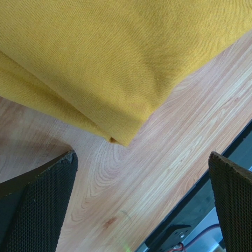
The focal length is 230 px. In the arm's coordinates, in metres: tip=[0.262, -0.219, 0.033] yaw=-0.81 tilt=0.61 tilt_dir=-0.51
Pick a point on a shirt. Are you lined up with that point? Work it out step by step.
Shirt: pixel (100, 52)
Spot straight below the gripper: (128, 141)
Gap right in the picture ≈ -0.011 m
Gap up in the picture ≈ 0.065 m
Picture right, in the arm's axes = (cos(yaw), sin(yaw)) = (cos(-0.81), sin(-0.81)) = (0.689, -0.724)
Picture up, in the arm's axes = (-sin(yaw), cos(yaw)) = (0.724, 0.689)
Move = gap right × picture right + gap up × picture up = -0.011 × (0.689, -0.724) + 0.065 × (0.724, 0.689) = (0.039, 0.053) m
New position = tip + move = (0.262, -0.219) + (0.039, 0.053) = (0.301, -0.166) m
Length of the move = √(0.039² + 0.053²) = 0.066 m
Lined up (within 0.02 m)? 0.066 ≥ 0.02, so no
